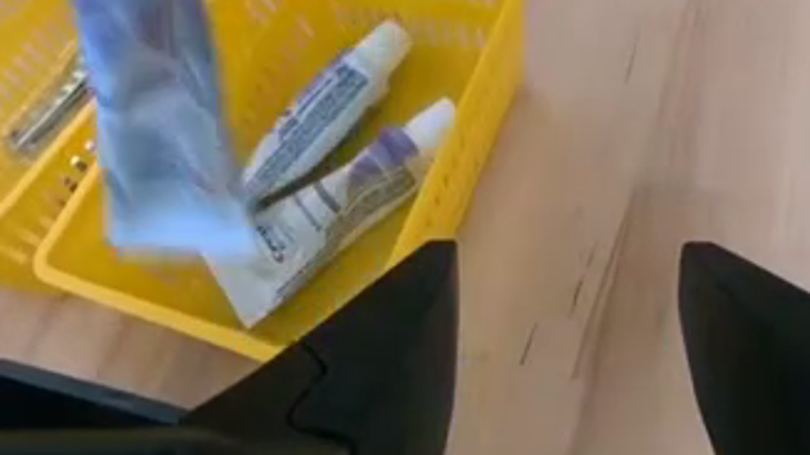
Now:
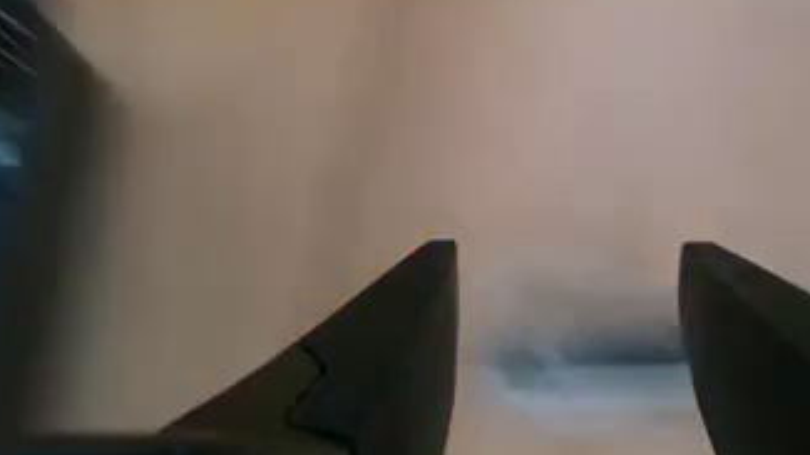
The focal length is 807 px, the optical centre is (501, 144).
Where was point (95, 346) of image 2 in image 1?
out of view
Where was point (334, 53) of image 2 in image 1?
out of view
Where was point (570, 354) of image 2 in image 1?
out of view
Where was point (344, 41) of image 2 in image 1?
out of view
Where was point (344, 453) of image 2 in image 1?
on the gripper
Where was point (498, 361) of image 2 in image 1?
out of view
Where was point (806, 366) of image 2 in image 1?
on the gripper
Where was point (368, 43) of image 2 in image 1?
out of view
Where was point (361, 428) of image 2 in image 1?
on the gripper
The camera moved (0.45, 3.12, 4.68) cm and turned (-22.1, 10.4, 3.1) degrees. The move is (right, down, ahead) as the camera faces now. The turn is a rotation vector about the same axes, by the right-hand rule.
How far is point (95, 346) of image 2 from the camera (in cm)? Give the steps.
Match in image 1: out of view, so can't triangulate
Depth by eye ≈ 19.4 cm
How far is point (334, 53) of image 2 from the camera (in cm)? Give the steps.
Match in image 1: out of view, so can't triangulate
Depth by eye ≈ 20.3 cm
